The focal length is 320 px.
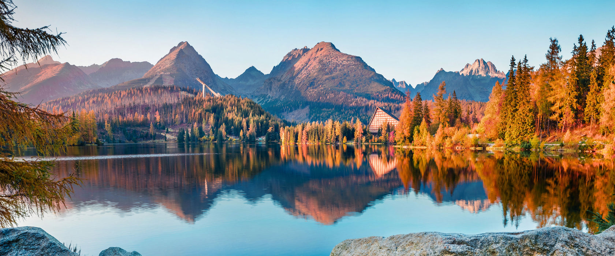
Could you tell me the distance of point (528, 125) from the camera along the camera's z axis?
6412 centimetres

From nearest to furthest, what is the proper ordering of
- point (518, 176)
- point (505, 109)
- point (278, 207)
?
point (278, 207), point (518, 176), point (505, 109)

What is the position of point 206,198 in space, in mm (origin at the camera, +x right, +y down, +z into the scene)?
(-8205, 5742, 26141)

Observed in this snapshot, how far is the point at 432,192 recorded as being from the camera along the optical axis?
27453 mm

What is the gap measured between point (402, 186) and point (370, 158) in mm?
30345

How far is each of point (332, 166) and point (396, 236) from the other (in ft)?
142

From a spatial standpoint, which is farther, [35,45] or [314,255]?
[314,255]

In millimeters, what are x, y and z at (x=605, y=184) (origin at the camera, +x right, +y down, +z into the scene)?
(24227, 4566, 26203)

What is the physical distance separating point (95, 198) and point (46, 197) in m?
20.8

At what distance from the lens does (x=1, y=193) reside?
1786 centimetres

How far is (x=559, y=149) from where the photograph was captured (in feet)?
200

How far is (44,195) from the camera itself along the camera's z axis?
896 cm

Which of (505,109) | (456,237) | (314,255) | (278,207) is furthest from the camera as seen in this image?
(505,109)

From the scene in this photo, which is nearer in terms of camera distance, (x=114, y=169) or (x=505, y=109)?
(x=114, y=169)

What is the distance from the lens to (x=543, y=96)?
66.2 meters

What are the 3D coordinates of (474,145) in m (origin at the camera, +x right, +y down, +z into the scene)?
(40.26, 4.19, 77.69)

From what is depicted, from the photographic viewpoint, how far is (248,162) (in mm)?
55688

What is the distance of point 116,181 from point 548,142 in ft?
254

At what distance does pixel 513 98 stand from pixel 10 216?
8186cm

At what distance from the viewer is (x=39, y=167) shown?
361 inches

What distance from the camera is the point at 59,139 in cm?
957

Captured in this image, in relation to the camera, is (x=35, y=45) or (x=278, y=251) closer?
(x=35, y=45)

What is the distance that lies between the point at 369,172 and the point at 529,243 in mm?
36894
